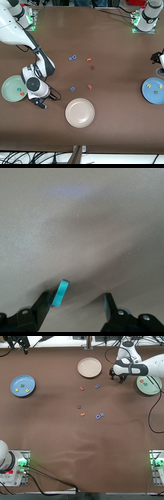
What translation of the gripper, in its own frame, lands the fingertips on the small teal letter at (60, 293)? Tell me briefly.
You'd move 0.02m to the left, 0.02m up and 0.02m back.
